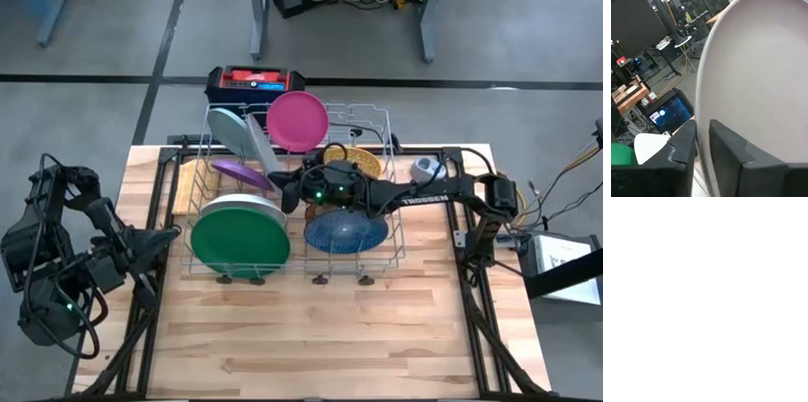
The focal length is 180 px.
(1) Could you estimate how far the pale grey plate at (x=779, y=88) is from the camera?
Solution: 16.5 cm.
(2) How far does the camera sit from the surface at (x=772, y=122)?
Solution: 15.7 cm.
(3) When you look at this picture and think about how far things are from the camera, which would you say is nearer, the surface at (x=706, y=73) or the surface at (x=684, y=101)?
Solution: The surface at (x=706, y=73).
(4) The surface at (x=758, y=15) — depth?
Solution: 15.9 cm.
(5) Give the range difference of the surface at (x=674, y=105) relative to the surface at (x=797, y=127).
Solution: 184.0 cm.
